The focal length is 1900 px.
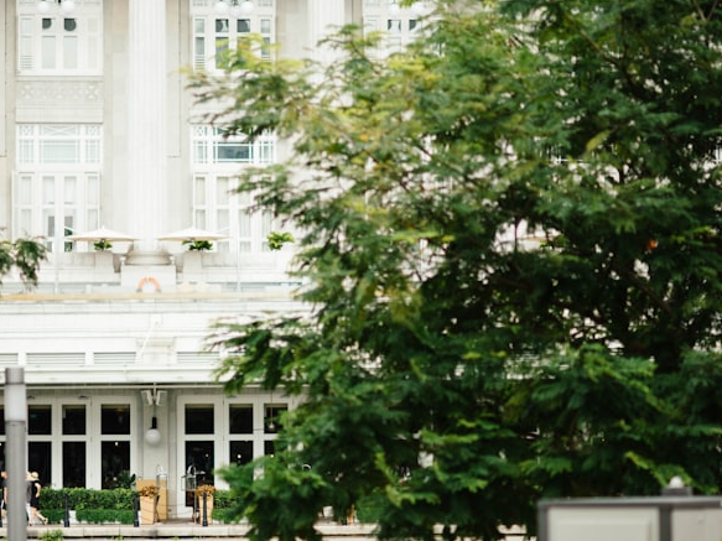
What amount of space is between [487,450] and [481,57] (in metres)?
4.44

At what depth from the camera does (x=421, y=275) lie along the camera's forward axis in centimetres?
2174

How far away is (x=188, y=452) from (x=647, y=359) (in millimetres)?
32704

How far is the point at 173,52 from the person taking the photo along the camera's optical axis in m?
61.6

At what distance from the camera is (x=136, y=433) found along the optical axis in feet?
169

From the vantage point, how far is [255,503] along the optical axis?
70.4ft

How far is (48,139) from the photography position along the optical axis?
202 ft

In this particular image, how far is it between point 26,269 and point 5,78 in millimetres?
36306

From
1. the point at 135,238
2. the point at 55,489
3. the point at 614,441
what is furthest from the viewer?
the point at 135,238

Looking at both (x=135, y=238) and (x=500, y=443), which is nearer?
(x=500, y=443)

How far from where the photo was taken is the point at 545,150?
20.9 metres

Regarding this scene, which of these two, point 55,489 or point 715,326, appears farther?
point 55,489

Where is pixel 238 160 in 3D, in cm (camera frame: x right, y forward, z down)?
(-404, 6239, -363)

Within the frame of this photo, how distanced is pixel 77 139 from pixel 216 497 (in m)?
21.7

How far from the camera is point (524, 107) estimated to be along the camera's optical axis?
21.1 meters

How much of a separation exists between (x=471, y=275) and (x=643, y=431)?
9.75 ft

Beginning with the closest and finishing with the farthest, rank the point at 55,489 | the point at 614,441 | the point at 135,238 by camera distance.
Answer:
the point at 614,441
the point at 55,489
the point at 135,238

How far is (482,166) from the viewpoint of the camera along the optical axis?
20.8 m

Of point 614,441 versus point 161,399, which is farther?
point 161,399

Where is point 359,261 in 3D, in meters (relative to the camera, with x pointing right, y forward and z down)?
(-0.01, 20.56, -0.09)

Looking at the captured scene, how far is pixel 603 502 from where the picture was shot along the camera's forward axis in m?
12.9

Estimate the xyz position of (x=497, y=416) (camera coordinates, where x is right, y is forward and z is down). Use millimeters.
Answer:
(1533, 21427, 1645)

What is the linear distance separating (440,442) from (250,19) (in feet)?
142
